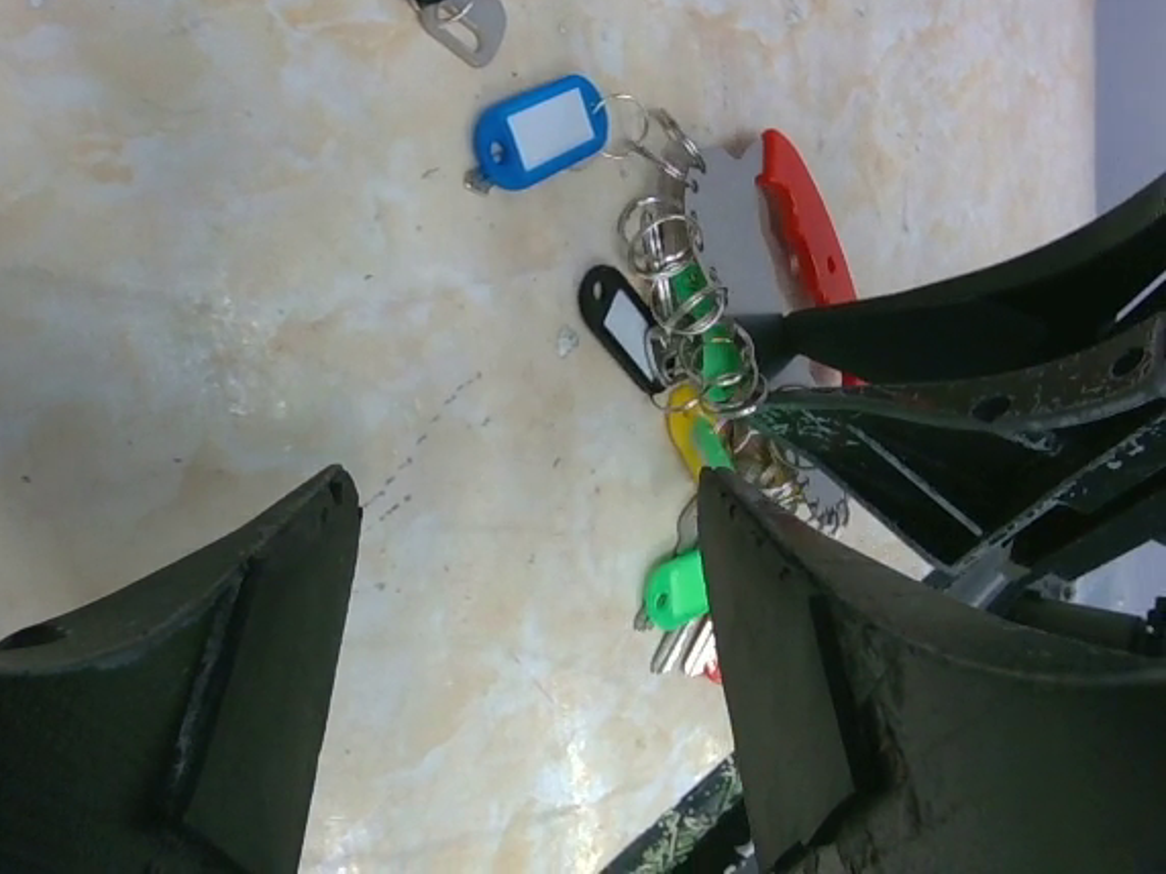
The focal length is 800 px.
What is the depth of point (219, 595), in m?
0.088
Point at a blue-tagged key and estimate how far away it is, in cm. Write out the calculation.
Position in the image: (547, 129)
Edge pixels: (512, 96), (550, 175)
Size in pixels = √((550 - 512)² + (175 - 96)²) = 88 px
Real size ≈ 2.2 cm
Depth = focal length · real size / size in pixels = 800 · 2.2 / 88 = 20.0 cm
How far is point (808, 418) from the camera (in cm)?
24.4
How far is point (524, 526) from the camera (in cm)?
21.6
